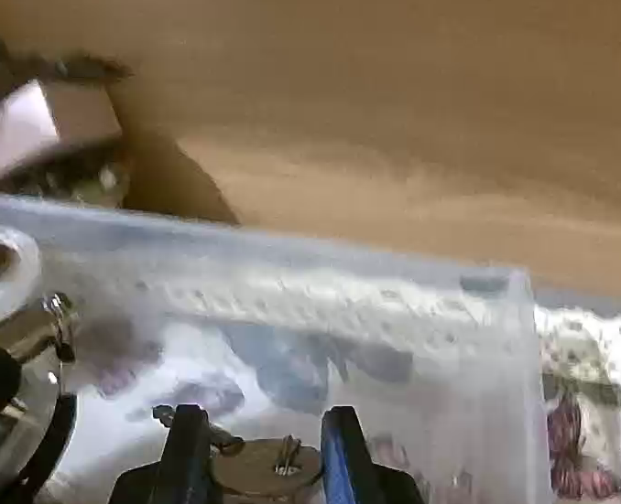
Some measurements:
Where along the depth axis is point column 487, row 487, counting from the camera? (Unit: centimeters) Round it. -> Maybe 20 cm.
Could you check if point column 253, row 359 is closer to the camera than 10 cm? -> no
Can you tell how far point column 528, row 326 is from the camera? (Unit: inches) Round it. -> About 7 in.
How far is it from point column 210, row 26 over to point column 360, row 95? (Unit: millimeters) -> I get 91 mm.
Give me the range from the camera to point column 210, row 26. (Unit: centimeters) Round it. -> Looks like 29 cm.
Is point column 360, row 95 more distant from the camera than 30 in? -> no
